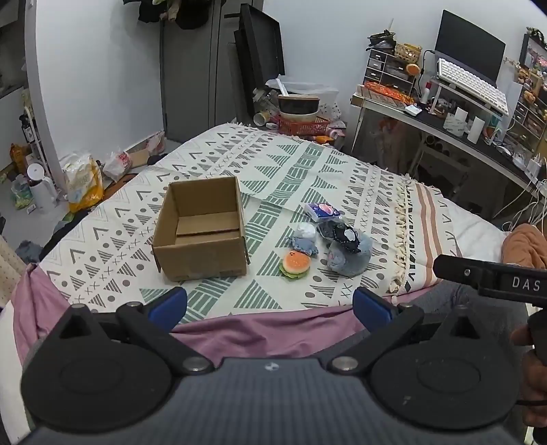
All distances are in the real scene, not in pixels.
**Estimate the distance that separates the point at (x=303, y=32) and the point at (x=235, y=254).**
1185 mm

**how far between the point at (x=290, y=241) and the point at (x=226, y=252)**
168 mm

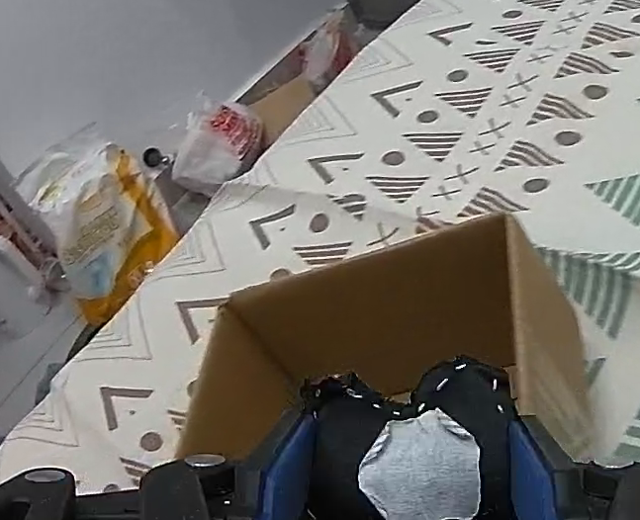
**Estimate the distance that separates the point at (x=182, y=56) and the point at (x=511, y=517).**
1480 mm

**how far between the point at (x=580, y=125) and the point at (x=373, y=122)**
173 mm

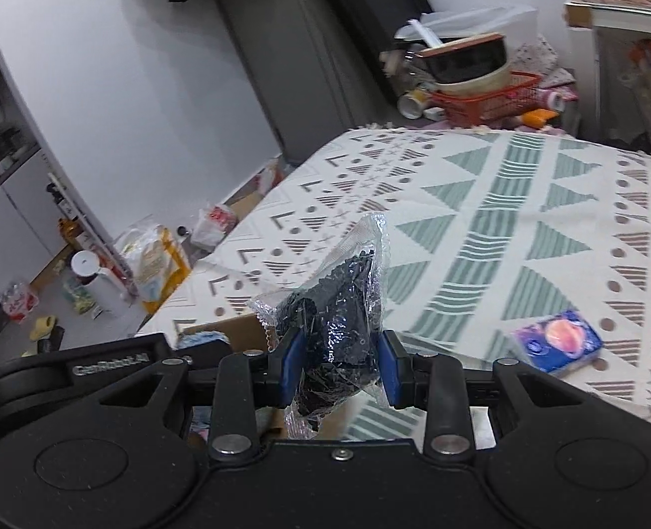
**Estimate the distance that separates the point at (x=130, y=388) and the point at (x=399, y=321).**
317 mm

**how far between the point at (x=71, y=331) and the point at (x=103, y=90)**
1092 mm

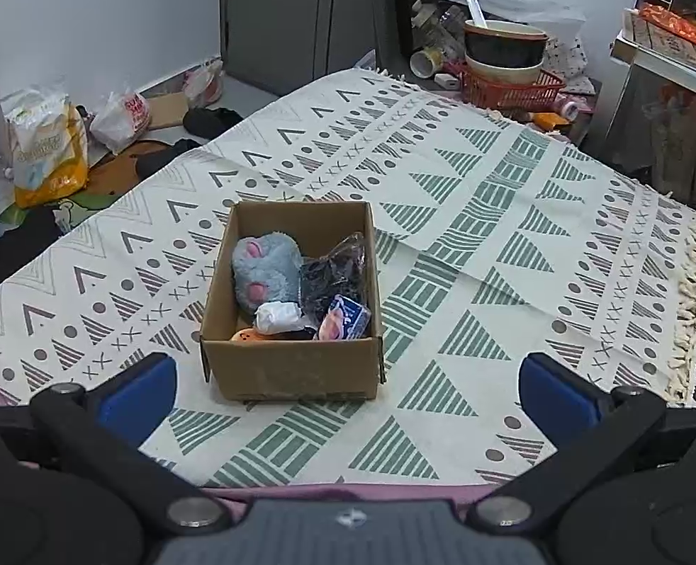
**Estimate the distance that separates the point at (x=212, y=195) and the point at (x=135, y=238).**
126 mm

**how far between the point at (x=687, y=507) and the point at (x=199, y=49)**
1975 mm

